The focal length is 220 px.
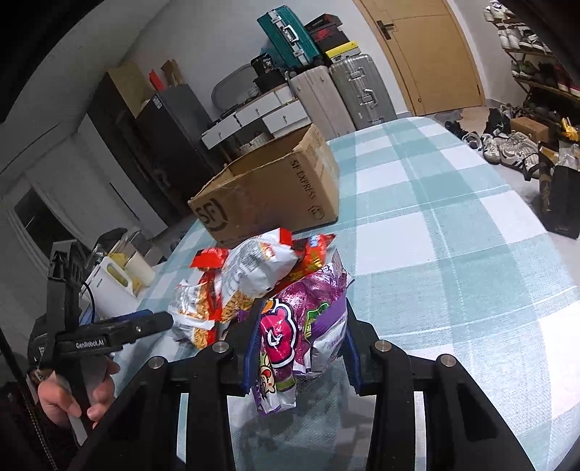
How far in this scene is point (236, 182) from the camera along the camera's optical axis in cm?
25.8

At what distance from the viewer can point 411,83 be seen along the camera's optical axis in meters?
1.49

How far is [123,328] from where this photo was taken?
0.13m

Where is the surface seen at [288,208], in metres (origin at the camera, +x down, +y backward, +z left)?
(-0.053, -0.272, 0.014)

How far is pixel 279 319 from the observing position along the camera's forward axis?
0.323 feet

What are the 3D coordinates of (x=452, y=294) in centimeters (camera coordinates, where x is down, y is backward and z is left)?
(3.3, -14.0, -11.7)

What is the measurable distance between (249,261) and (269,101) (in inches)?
71.10

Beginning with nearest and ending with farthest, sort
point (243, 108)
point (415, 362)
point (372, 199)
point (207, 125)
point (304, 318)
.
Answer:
1. point (415, 362)
2. point (304, 318)
3. point (372, 199)
4. point (243, 108)
5. point (207, 125)

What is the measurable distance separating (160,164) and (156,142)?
0.29 meters

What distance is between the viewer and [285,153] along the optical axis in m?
0.37

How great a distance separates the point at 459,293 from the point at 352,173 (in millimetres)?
277

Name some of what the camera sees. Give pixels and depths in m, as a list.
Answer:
- purple snack bag (305, 326): 0.095 m

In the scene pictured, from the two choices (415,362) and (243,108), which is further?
(243,108)

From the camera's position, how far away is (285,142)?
36.0cm

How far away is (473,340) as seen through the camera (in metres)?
0.11

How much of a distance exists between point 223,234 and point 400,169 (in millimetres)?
291

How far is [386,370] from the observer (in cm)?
6.3

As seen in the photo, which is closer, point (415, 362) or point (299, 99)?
point (415, 362)
